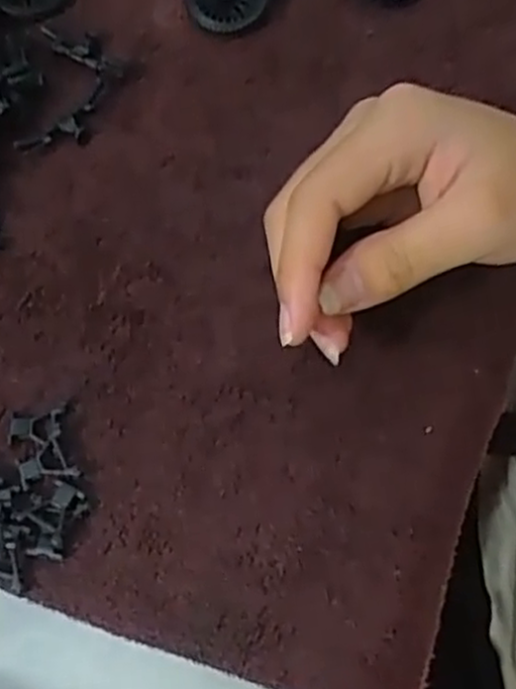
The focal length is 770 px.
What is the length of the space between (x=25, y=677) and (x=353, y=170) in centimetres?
18.7

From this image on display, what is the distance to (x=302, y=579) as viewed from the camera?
0.245 m

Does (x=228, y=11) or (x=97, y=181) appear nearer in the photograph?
(x=97, y=181)

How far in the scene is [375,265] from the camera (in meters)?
0.246

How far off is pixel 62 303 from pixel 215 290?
0.058 metres

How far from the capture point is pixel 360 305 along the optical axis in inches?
9.87

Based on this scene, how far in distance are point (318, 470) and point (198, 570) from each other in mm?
53

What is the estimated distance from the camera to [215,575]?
0.805 feet

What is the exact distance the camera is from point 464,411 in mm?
278

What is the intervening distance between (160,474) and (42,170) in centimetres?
14.0

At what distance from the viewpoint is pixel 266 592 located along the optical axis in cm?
24.3

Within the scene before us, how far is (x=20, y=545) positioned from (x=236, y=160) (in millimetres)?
175

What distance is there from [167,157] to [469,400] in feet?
0.510

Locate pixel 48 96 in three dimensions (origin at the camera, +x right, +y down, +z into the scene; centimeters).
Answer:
(-8.9, -10.4, 32.7)

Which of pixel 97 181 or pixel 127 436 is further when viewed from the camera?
pixel 97 181

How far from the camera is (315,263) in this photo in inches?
9.35

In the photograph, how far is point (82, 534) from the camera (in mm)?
250

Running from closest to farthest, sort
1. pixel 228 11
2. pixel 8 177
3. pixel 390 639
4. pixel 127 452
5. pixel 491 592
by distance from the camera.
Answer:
pixel 390 639
pixel 127 452
pixel 8 177
pixel 228 11
pixel 491 592

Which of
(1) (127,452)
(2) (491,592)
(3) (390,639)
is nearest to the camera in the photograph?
(3) (390,639)

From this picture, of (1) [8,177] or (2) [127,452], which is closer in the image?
(2) [127,452]

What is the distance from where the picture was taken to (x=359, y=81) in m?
0.342

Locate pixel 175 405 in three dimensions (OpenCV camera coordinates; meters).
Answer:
(-0.030, 0.022, 0.273)

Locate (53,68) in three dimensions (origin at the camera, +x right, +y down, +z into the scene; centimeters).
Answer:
(-8.8, -11.9, 33.6)
